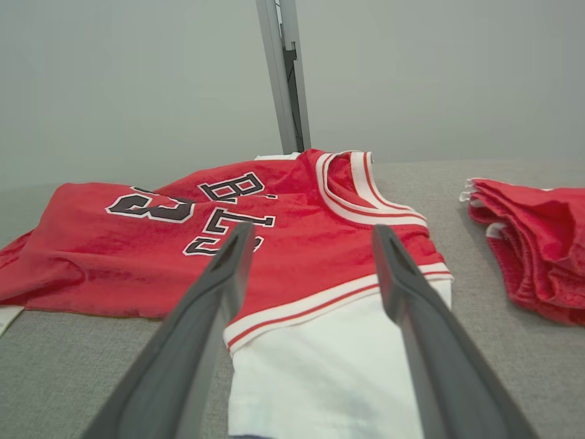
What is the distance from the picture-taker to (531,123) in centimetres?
58.5

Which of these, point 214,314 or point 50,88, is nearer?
point 214,314

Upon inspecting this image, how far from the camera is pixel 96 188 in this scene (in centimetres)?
30.4

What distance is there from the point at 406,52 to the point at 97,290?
2.071 feet

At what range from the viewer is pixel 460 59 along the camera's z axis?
55.6cm

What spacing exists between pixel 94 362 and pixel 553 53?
2.671 feet

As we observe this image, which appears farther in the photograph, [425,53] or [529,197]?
[425,53]

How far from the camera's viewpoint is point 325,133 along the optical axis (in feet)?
2.28

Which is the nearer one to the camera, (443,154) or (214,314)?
(214,314)

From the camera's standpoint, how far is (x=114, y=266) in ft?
0.78

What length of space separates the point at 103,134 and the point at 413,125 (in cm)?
75.9

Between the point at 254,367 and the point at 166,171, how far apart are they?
74.0cm

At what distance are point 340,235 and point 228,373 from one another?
0.470 feet

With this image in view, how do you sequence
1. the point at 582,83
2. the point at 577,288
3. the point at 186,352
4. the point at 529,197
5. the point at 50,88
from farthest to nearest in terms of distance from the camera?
the point at 50,88
the point at 582,83
the point at 529,197
the point at 577,288
the point at 186,352

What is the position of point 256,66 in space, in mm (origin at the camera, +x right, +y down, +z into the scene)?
(-75, -326, 636)

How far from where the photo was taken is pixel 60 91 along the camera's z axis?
74.2cm

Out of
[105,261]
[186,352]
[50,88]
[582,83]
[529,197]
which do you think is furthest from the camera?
[50,88]

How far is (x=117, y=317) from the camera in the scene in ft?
0.77

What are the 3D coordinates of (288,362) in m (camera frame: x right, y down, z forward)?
(-0.002, 0.084, 0.177)

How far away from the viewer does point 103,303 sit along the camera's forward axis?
0.23 metres

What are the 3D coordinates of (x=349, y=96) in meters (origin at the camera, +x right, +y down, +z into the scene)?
(0.124, -0.269, 0.638)

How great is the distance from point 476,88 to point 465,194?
0.44 m

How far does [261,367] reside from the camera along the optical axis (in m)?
0.18
